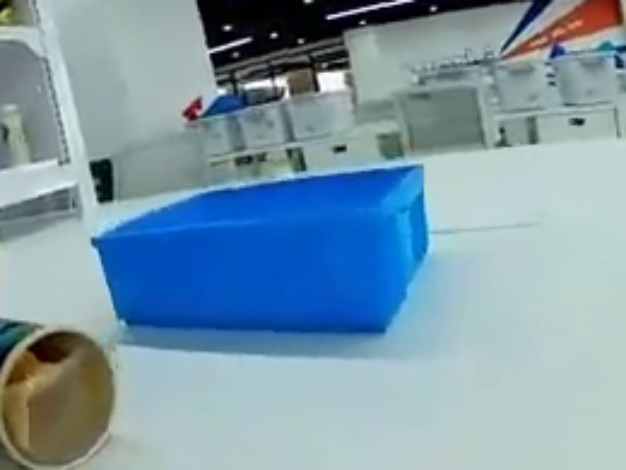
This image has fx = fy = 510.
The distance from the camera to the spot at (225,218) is 48.7 centimeters.
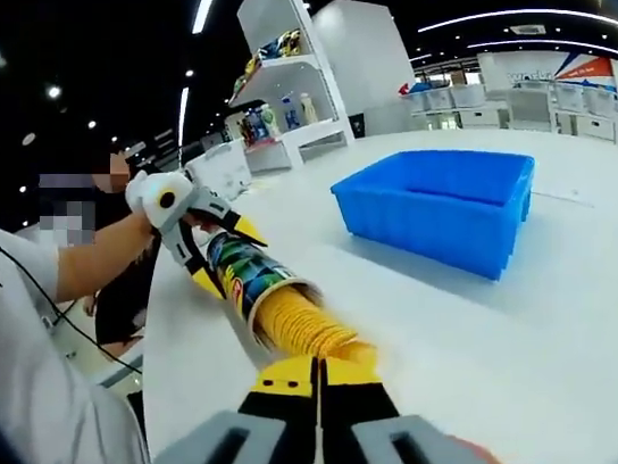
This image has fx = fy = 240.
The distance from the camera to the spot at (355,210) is 29.4 centimeters.
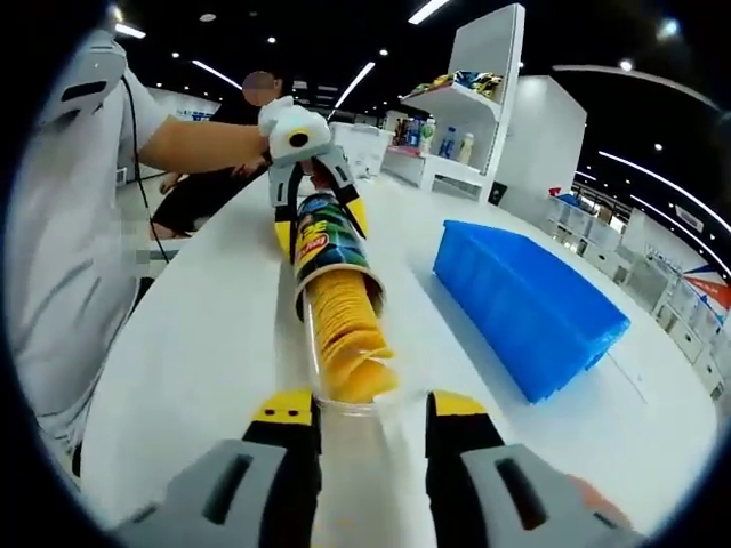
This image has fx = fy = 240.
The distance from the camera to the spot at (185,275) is 20.7 centimeters.
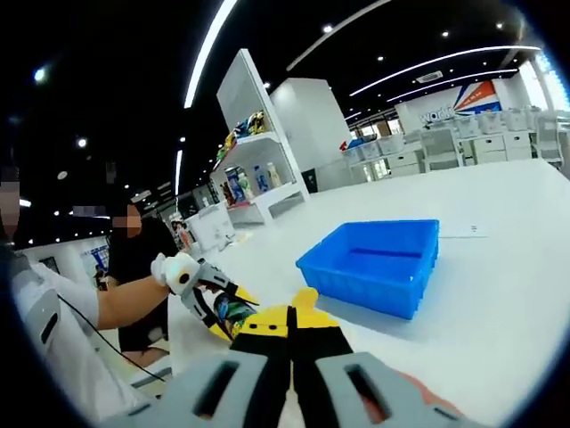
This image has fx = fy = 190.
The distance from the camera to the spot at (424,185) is 62.8 centimeters.
